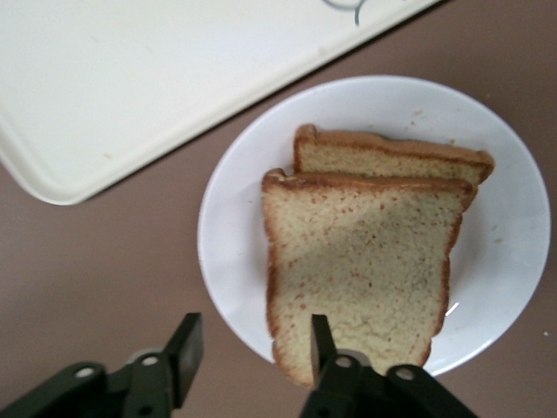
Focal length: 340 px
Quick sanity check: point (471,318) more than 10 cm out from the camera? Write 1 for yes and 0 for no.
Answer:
1
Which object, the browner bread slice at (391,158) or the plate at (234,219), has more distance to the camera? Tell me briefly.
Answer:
The plate.
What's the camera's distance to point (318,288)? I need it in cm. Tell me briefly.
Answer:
The camera is 20.2 cm from point (318,288).
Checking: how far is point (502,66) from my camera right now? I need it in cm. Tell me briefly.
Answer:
The camera is 20.5 cm from point (502,66).
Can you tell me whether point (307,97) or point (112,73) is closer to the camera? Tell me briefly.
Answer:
Point (307,97) is closest.
